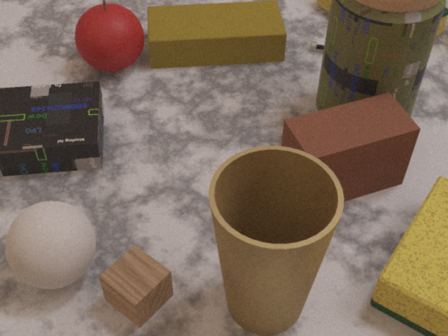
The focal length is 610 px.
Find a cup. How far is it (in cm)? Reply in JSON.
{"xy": [272, 213], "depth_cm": 37.8}
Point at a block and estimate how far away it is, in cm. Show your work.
Pixel: (136, 285)
Edges: (115, 262), (160, 307)
Apparent size = √((160 − 115)² + (307 − 262)²) = 64 px
Actual size ≈ 4.1 cm
Distance from the camera = focal length × actual size ÷ apparent size = 610 × 4.1 ÷ 64 = 39.1 cm
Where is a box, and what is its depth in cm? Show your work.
Pixel: (215, 34)
Edges: (148, 37), (285, 30)
Apparent size = √((285 − 148)² + (37 − 30)²) = 137 px
Actual size ≈ 12.4 cm
Distance from the camera = focal length × actual size ÷ apparent size = 610 × 12.4 ÷ 137 = 55.2 cm
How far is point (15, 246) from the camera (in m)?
0.373
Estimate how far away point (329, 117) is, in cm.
43.6
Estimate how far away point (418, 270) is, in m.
0.379
